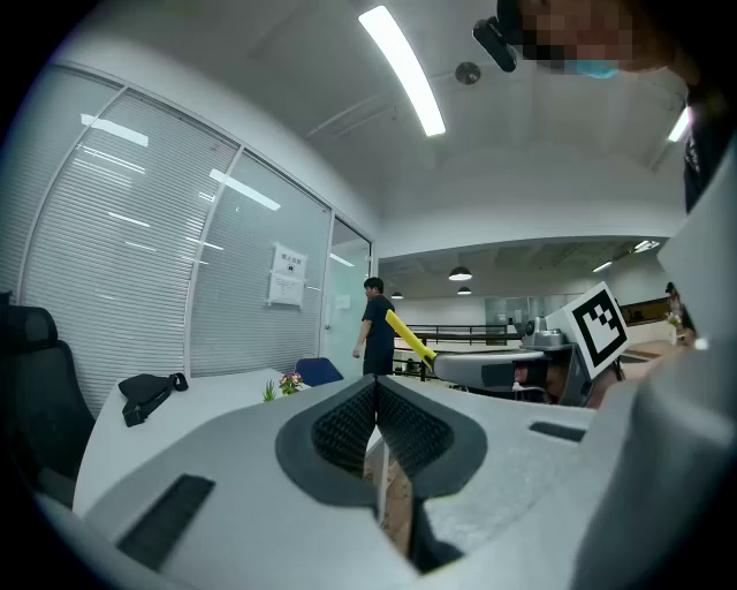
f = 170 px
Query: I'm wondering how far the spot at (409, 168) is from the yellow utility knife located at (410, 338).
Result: Around 306.4 centimetres.
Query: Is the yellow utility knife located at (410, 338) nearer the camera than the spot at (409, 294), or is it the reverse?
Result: The yellow utility knife located at (410, 338), by the look of it.
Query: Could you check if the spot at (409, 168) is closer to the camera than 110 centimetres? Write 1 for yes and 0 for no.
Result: 0
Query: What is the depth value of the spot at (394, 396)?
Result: Looks like 8.6 centimetres.
